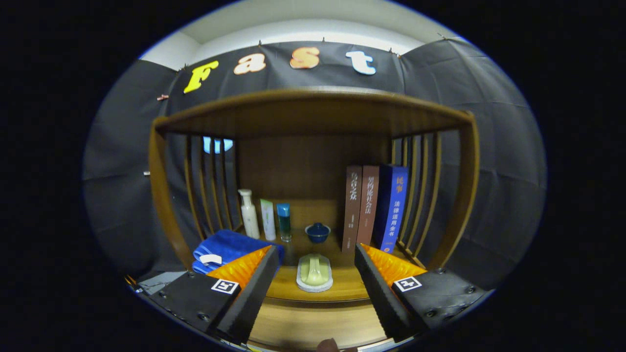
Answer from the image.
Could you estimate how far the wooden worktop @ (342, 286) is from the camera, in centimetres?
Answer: Maybe 26.2 centimetres.
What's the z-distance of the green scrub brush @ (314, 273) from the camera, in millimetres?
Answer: Close to 259 millimetres.
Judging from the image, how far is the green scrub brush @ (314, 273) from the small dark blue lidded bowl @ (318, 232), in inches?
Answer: Looks like 7.0 inches.
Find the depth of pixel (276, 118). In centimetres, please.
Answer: Approximately 25.6 centimetres.
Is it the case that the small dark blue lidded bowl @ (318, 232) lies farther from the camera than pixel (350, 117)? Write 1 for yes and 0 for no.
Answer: 1
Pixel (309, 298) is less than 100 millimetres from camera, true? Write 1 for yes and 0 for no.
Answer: 0
